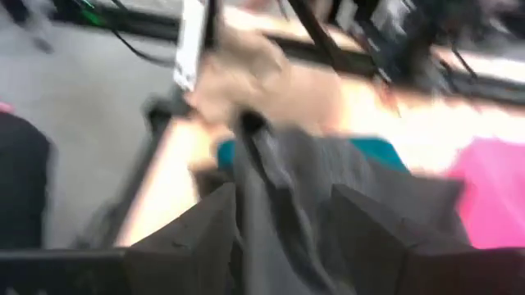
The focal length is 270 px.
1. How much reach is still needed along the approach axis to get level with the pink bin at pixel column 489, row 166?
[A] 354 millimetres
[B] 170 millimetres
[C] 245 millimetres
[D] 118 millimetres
B
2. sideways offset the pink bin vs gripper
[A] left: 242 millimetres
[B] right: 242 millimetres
B
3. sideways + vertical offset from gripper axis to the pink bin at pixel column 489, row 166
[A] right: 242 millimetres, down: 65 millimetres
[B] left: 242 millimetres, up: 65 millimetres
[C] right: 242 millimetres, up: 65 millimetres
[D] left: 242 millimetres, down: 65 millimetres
A
